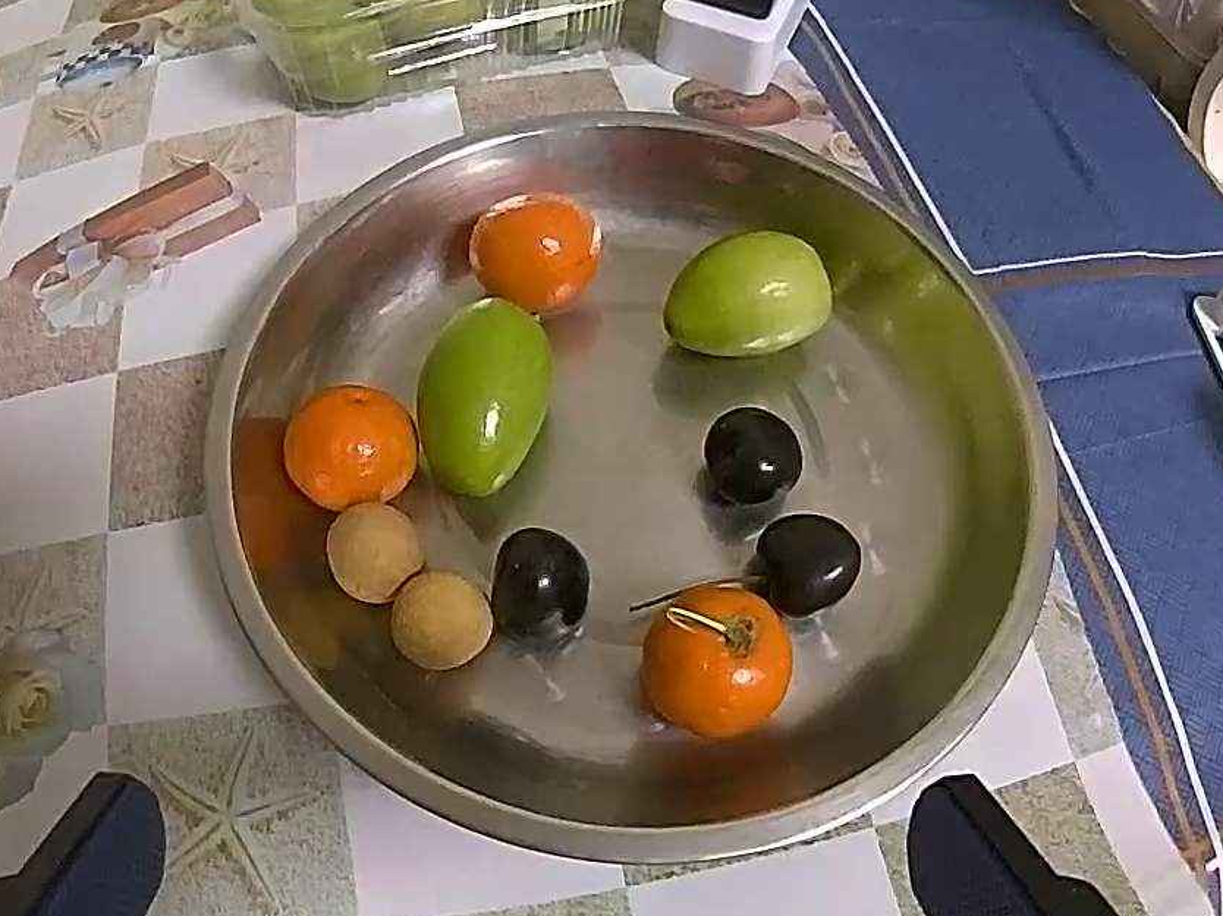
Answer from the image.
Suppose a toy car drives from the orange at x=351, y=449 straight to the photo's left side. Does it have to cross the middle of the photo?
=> no
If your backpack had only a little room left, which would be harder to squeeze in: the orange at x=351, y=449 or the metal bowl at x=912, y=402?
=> the metal bowl
